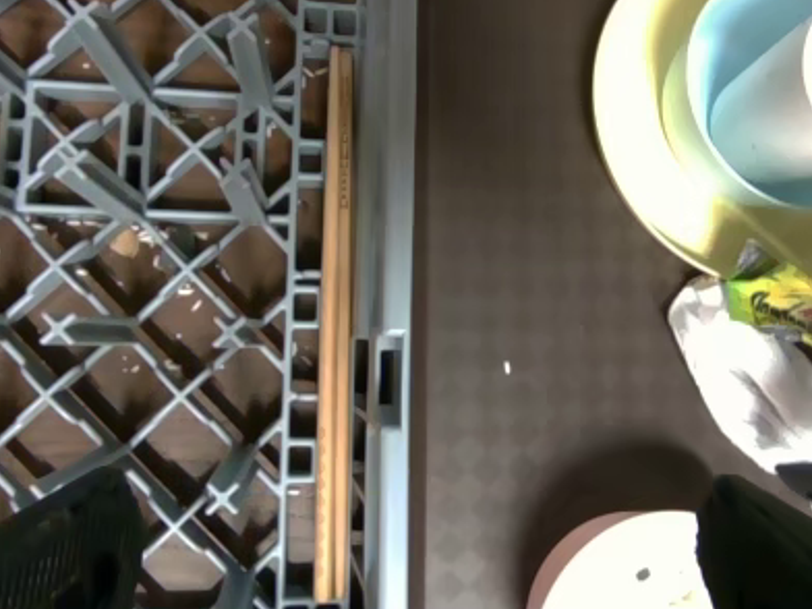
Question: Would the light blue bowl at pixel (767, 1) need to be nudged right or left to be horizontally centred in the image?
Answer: Left

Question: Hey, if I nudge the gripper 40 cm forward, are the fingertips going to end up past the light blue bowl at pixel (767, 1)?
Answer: Yes

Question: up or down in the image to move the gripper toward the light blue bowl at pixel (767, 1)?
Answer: Up

